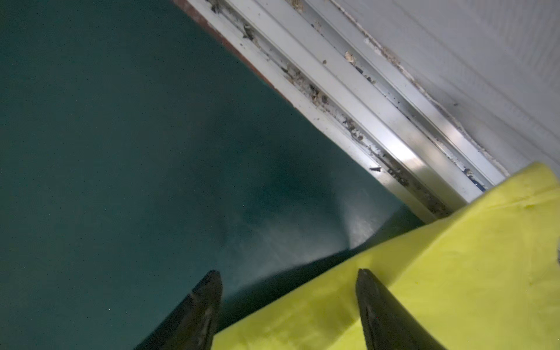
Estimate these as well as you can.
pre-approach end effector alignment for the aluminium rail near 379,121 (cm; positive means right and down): (5.0, -6.3)
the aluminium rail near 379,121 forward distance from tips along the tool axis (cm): 5.0
